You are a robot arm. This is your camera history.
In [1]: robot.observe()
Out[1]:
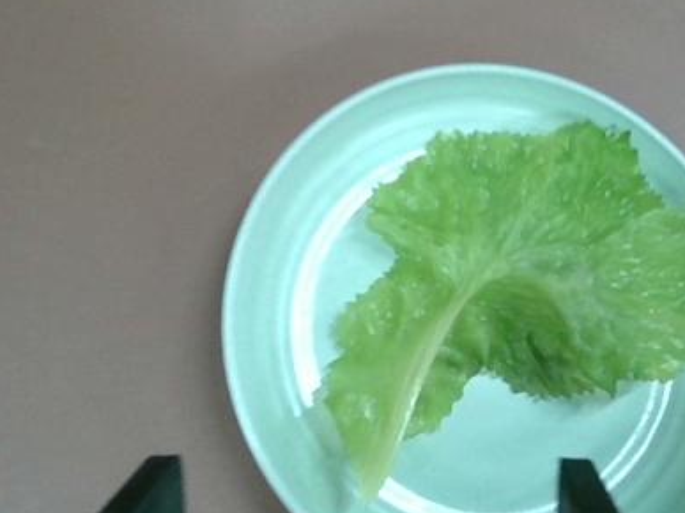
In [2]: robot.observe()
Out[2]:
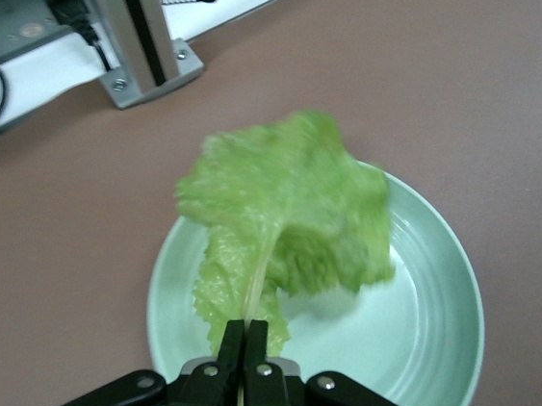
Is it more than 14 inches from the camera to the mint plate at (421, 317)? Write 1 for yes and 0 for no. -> 0
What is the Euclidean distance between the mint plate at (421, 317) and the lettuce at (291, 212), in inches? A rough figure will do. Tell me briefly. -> Somewhere around 4 inches.
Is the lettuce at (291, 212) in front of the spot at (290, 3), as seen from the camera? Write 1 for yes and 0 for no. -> 1
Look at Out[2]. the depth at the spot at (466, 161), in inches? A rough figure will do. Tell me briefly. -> Somewhere near 11 inches.
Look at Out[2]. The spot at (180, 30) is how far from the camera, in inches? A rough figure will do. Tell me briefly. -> About 14 inches.
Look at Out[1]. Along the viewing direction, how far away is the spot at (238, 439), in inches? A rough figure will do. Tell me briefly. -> About 10 inches from the camera.
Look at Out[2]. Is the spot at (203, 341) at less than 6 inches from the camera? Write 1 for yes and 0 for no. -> 0
